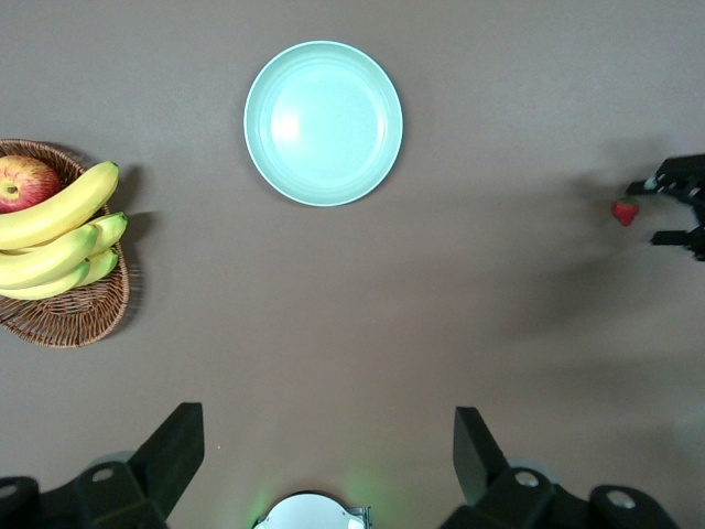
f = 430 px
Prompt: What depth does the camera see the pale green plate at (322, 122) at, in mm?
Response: 552 millimetres

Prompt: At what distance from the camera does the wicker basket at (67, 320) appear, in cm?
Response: 60.0 centimetres

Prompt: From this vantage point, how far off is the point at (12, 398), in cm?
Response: 64.1 centimetres

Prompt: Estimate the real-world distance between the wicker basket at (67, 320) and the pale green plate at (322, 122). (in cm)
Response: 45.2 centimetres

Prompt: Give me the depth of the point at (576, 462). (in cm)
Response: 71.2 centimetres

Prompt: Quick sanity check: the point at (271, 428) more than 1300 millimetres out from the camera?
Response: nope

